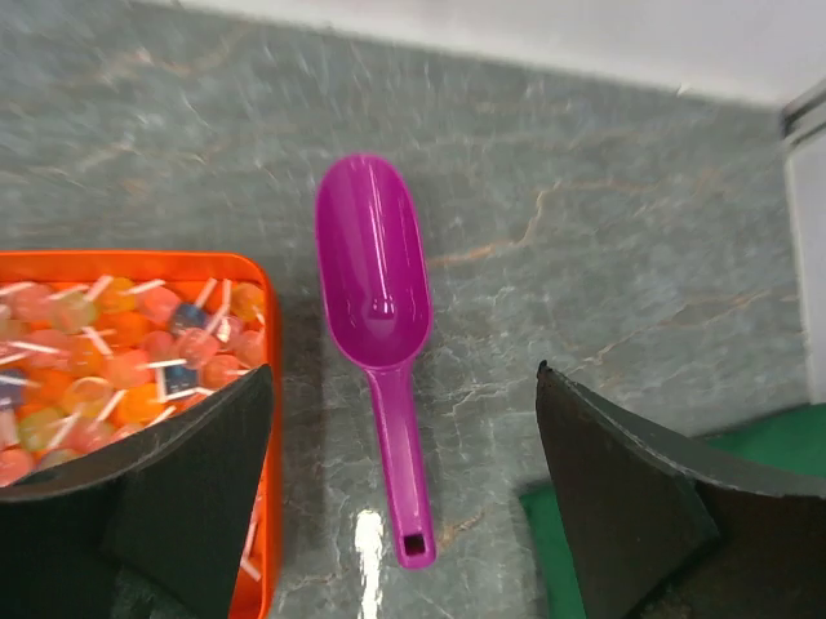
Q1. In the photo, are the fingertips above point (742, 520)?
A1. Yes.

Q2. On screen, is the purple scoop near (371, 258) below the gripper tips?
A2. No.

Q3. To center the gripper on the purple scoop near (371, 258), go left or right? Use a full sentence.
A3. Aligning the TCP with the purple scoop requires a shift to the left.

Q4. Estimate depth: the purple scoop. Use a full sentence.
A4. Looking through the camera, the purple scoop is about 0.291 meters away.

